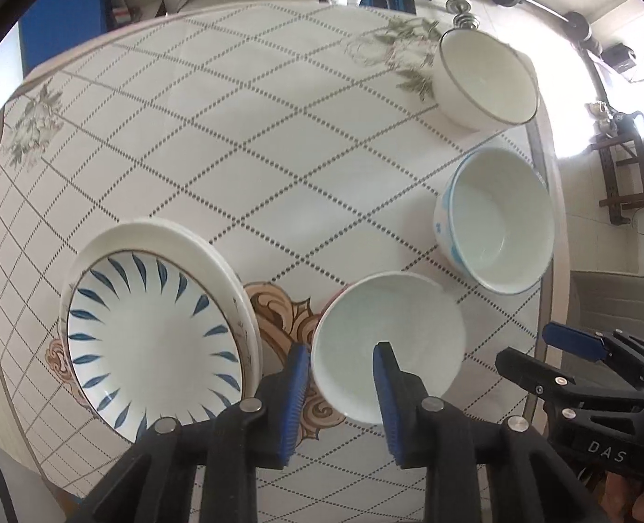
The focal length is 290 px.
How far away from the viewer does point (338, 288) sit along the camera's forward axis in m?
0.23

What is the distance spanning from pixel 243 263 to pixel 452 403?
23.7 centimetres

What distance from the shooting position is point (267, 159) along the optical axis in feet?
0.74

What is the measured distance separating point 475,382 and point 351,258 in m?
0.18

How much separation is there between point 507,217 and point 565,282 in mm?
125

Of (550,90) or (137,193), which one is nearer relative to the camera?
(137,193)

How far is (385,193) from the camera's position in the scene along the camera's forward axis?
23.2 cm

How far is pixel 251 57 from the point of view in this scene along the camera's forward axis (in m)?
0.22

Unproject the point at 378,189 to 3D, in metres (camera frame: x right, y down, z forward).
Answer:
(0.047, -0.060, 0.232)

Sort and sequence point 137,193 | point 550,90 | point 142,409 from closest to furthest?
point 142,409, point 137,193, point 550,90

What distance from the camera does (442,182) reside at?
0.771 feet

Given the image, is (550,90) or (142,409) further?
(550,90)

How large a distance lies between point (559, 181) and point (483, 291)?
0.18m

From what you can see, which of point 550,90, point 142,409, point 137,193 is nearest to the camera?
point 142,409

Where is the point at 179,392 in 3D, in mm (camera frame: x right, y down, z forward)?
(-119, 105, 197)

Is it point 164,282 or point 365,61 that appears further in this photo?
point 365,61

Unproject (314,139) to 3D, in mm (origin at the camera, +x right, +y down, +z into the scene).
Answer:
(-7, -104, 228)

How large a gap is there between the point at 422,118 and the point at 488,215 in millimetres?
111

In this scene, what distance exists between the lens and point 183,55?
0.716 ft

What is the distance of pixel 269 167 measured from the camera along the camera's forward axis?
226 millimetres

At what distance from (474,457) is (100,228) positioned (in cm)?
31.1

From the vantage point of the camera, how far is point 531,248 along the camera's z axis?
20.3 cm

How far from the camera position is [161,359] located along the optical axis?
0.655 ft
